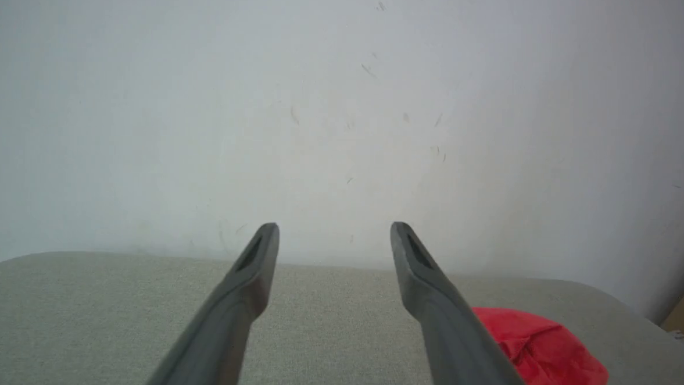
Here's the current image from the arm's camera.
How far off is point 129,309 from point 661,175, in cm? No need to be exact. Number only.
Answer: 107
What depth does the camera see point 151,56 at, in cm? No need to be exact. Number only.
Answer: 43
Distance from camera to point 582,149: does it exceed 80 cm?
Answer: no
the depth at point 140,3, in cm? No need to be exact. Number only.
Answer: 40
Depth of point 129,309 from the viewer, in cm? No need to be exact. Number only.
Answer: 32
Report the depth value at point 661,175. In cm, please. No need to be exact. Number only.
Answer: 64
